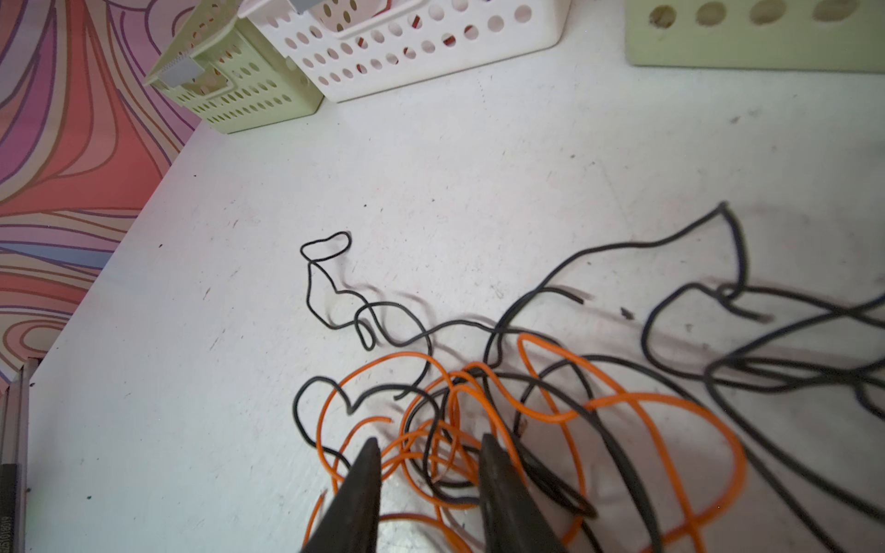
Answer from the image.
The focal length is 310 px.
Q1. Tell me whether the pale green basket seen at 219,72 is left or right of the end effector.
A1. left

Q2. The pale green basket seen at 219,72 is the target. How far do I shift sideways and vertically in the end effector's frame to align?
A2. left by 17.4 centimeters / up by 11.4 centimeters

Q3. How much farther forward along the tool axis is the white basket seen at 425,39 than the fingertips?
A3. 16.5 centimeters

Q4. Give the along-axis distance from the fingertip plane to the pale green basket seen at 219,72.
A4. 25.4 centimeters

